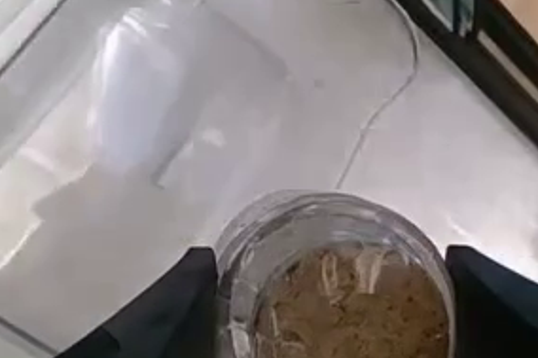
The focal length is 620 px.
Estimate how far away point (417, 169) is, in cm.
49.3
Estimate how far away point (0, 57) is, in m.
0.34
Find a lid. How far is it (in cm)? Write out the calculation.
Pixel: (186, 99)
Endpoints: (38, 29), (238, 209)
Span in pixels = sqrt((238 - 38)^2 + (209 - 29)^2) = 269 px
Real span: about 16.3 cm
Depth = focal length * real span / span in pixels = 620 * 16.3 / 269 = 37.6 cm
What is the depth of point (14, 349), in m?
0.32
